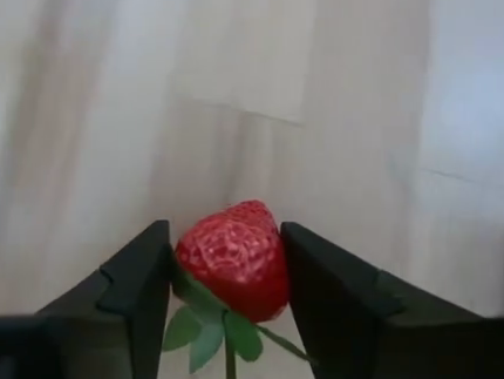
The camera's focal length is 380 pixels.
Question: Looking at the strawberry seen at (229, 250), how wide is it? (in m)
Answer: 0.021 m

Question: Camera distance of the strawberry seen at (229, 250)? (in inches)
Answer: 3.5 in

